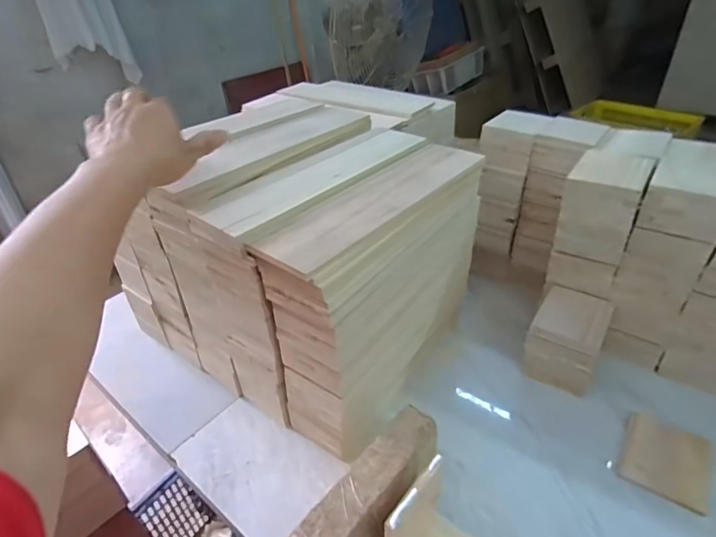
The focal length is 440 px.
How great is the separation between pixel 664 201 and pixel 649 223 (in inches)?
1.30

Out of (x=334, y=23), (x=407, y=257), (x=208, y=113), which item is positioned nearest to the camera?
(x=407, y=257)

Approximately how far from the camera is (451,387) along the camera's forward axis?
0.645 metres

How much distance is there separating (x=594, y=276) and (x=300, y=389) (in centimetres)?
45.1

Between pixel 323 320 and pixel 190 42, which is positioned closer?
pixel 323 320

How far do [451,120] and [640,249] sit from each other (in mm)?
455

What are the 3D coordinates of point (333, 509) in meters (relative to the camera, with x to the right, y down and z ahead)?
(-0.024, 0.230, 0.415)

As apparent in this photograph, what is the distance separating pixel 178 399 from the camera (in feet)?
2.242

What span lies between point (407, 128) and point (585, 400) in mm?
525

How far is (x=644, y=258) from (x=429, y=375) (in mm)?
336

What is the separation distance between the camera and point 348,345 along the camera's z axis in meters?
0.447

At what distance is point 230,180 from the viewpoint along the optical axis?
522mm

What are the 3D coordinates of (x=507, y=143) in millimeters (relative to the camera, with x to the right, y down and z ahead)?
(243, -204, 712)

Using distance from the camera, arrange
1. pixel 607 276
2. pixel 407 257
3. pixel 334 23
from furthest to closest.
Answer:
pixel 334 23
pixel 607 276
pixel 407 257

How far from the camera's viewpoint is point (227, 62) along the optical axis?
8.579ft

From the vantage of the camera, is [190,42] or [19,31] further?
[190,42]

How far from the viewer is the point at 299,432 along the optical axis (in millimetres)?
590

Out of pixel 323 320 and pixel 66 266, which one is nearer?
pixel 66 266

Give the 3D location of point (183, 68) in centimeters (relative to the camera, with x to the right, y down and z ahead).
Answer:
(-98.0, -112.1, 245.1)

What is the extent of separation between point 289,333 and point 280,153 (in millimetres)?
256

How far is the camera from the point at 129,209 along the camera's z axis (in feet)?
1.153

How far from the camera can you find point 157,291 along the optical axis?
65.4 cm

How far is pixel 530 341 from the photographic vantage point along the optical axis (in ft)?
2.029
